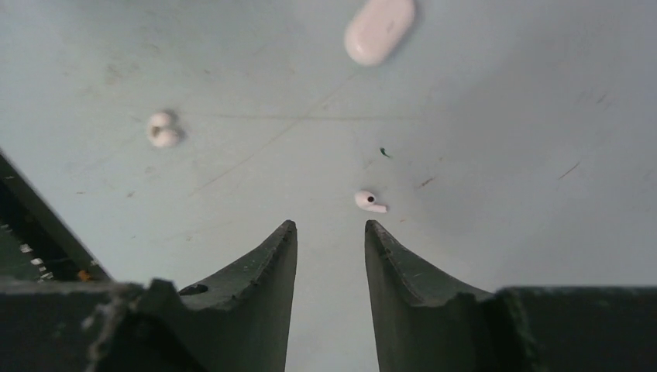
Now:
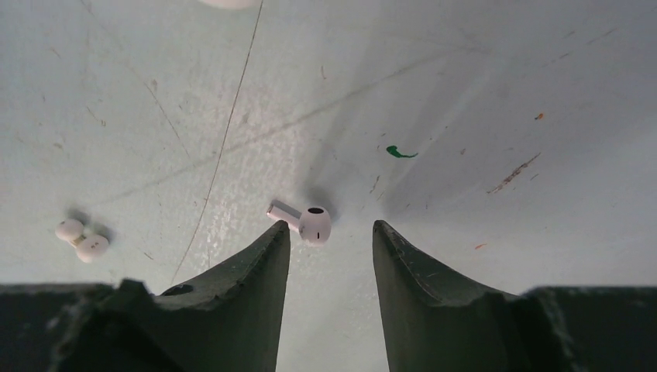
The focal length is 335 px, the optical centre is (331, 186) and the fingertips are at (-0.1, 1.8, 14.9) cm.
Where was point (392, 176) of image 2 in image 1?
[377, 164]
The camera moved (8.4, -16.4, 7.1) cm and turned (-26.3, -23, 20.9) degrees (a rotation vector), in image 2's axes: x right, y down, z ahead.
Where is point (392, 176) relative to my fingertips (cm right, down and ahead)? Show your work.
Match in image 1: (377, 164)
Lens distortion: small
Without the rotation = (377, 164) rotated by (26.3, 23, -20.9) degrees = (503, -78)
Parallax in y = -78 - 176 = -254 px
Pixels from centre = -78 - 186 = -264 px
Depth = (focal length * move down - pixels from centre * move ahead) / parallax = (335 * (-16.4) - (-264) * 7.1) / (-254) = (-5494 - (-1874.4)) / (-254) = -3619.6 / (-254) = 14.3 cm
Right of the camera = (x - centre x) * depth / focal length = (392 - 331) * 14.3 / 335 = 2.6 cm
Down from the camera = (y - centre y) * depth / focal length = (176 - 186) * 14.3 / 335 = -0.4 cm
Offset = (right, down, depth) - fingertips = (2.6, -0.4, 14.3) - (-0.1, 1.8, 14.9) = (2.7, -2.2, -0.6) cm
Between the fingers? no
